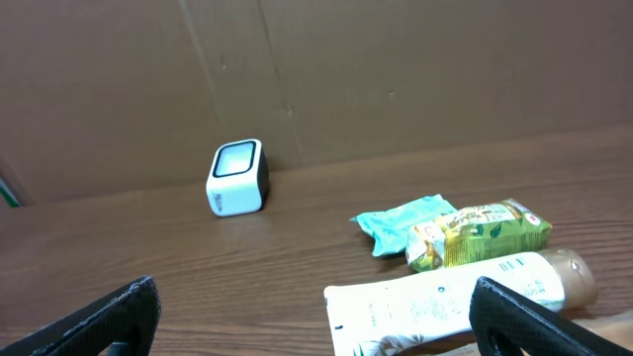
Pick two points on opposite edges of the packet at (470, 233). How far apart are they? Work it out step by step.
True size ≈ 13.6 cm
Edge pixels: (406, 246), (545, 220)
Size in pixels = sqrt((545 - 406)^2 + (246 - 220)^2) = 141 px
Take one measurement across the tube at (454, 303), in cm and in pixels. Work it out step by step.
True size ≈ 21.0 cm
Edge pixels: (330, 325), (593, 279)
Size in pixels = sqrt((593 - 330)^2 + (325 - 279)^2) = 267 px
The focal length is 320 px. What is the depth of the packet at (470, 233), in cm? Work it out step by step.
Distance from the camera = focal length * true size / size in pixels = 320 * 13.6 / 141 = 30.9 cm
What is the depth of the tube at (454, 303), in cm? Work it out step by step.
Distance from the camera = focal length * true size / size in pixels = 320 * 21.0 / 267 = 25.2 cm
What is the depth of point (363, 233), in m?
0.416
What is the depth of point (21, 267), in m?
0.542
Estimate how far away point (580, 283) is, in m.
0.244
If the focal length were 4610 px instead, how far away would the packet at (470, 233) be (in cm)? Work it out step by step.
Distance from the camera = focal length * true size / size in pixels = 4610 * 13.6 / 141 = 444.7 cm
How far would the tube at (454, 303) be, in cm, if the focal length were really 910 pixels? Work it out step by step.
Distance from the camera = focal length * true size / size in pixels = 910 * 21.0 / 267 = 71.6 cm
